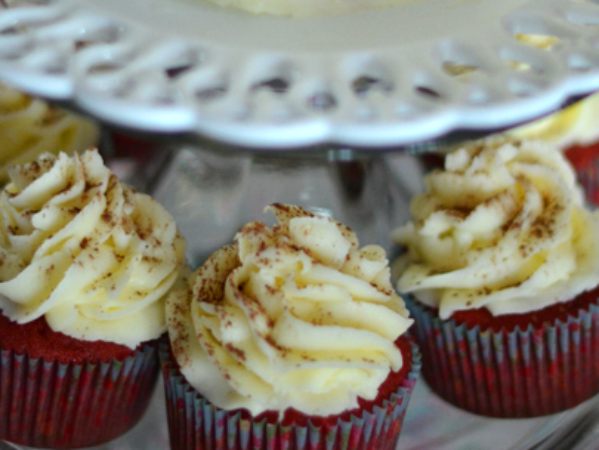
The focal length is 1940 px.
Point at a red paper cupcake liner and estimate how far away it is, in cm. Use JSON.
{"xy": [284, 449], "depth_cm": 51.9}
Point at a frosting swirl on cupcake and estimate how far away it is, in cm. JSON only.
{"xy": [289, 320], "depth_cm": 51.7}
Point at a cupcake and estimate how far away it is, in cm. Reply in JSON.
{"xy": [289, 370], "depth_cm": 51.2}
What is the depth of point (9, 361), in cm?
53.8
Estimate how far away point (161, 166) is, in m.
0.649
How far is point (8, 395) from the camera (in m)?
0.540
